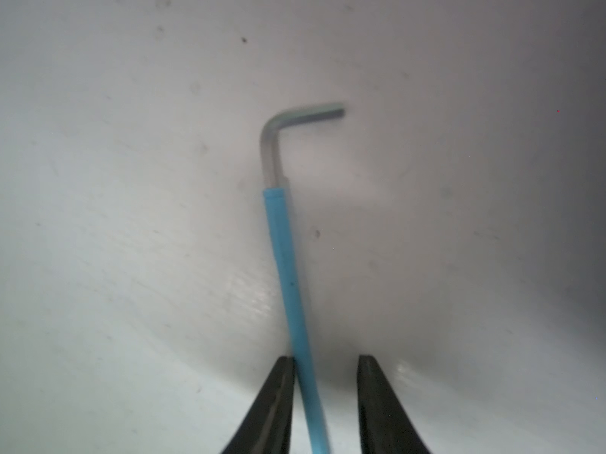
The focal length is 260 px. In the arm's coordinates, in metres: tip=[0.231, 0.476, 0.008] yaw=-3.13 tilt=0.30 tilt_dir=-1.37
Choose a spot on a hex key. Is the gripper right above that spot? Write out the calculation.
Hex key: at (288, 255)
Spot straight below the gripper: (321, 363)
Offset right in the picture: about -0.012 m
Offset up in the picture: about 0.041 m
Picture right, in the arm's axes = (cos(yaw), sin(yaw)) = (cos(-3.13), sin(-3.13)) = (-1.000, -0.012)
Picture up, in the arm's axes = (-sin(yaw), cos(yaw)) = (0.012, -1.000)
Move = offset right * picture right + offset up * picture up = -0.012 * (-1.000, -0.012) + 0.041 * (0.012, -1.000) = (0.012, -0.041) m
Goal = tip + move = (0.231, 0.476) + (0.012, -0.041) = (0.243, 0.435) m
Distance to move = sqrt(0.012^2 + (-0.041)^2) = 0.043 m
Lined up (within 0.02 m)? 0.043 >= 0.02, so no
